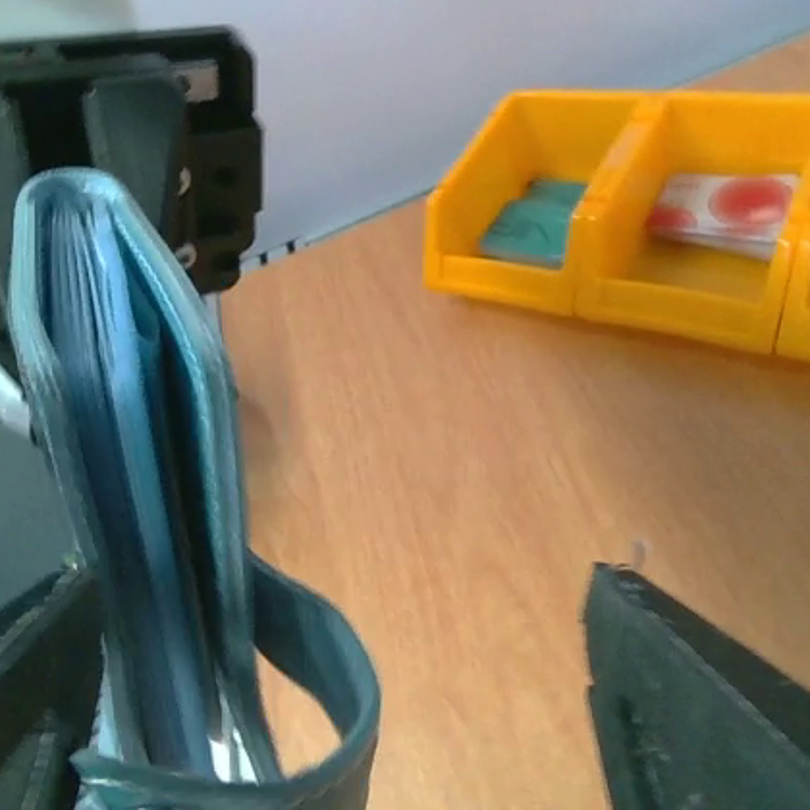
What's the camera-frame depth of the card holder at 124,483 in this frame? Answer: It's roughly 9.0 cm from the lens.
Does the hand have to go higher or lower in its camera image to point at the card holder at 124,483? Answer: Shift up.
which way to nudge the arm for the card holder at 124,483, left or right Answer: The card holder at 124,483? left.
